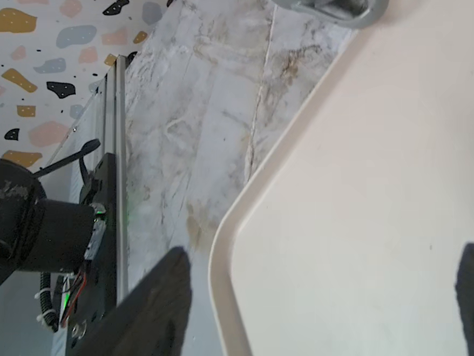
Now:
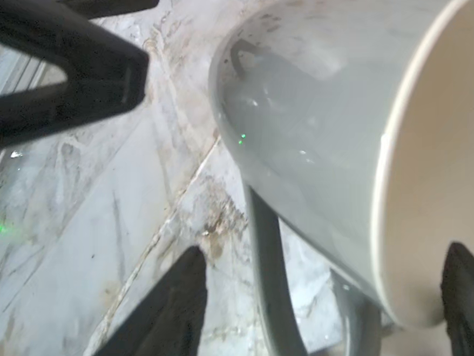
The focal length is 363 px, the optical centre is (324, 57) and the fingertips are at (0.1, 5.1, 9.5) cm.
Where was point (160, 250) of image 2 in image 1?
[263, 99]
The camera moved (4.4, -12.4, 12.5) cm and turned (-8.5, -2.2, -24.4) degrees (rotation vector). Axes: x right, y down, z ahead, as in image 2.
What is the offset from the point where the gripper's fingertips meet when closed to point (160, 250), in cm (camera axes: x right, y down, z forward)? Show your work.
Match in image 1: (263, 99)
Lens distortion: small
With the camera's turn undone = (263, 99) rotated by (8.5, 2.2, 24.4) degrees = (276, 21)
Disparity in y = 21 - 250 = -229 px
Pixels from centre = 21 - 57 = -36 px
Depth = (focal length * move down - pixels from centre * move ahead) / disparity = (363 * (-12.4) - (-36) * 12.5) / (-229) = (-4501.2 - (-450)) / (-229) = -4051.2 / (-229) = 17.7 cm
Right of the camera ~ -8.0 cm
Down from the camera ~ 8.8 cm
Offset = (right, down, depth) - fingertips = (-8.0, 8.8, 17.7) - (0.1, 5.1, 9.5) = (-8.1, 3.7, 8.2) cm
If I closed now, would that point be between the fingertips? no
